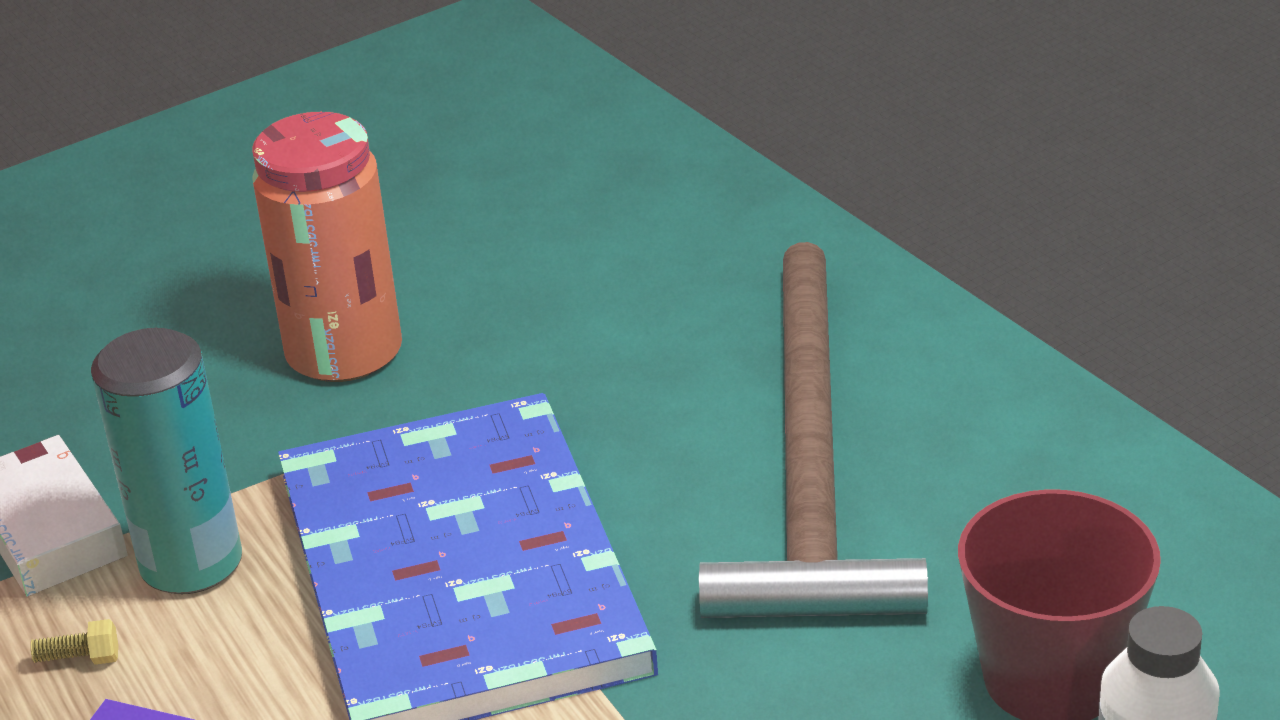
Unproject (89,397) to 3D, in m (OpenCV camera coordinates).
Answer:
(-0.311, 0.021, 1.370)

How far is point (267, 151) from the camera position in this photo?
1.297m

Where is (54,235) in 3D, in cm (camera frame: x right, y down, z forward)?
(-36.5, -7.8, 150.9)

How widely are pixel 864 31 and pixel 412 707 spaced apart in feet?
7.900

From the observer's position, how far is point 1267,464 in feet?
8.517

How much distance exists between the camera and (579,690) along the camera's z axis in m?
1.153

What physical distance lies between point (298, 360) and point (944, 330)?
36.5 cm

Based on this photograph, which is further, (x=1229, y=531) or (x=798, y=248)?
(x=798, y=248)

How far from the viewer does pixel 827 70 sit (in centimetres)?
333.2

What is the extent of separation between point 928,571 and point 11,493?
0.477 m

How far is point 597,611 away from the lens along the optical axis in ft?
3.848

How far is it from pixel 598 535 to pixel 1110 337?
1.680 m

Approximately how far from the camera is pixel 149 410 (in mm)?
1154

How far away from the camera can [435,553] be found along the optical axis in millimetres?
1215

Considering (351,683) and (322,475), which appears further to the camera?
(322,475)

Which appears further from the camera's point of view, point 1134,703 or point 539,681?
point 539,681

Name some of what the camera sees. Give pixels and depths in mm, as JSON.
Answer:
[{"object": "jar", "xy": [326, 246], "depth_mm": 1306}, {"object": "book", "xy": [463, 567], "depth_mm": 1205}]

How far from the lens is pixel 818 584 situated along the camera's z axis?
46.09 inches
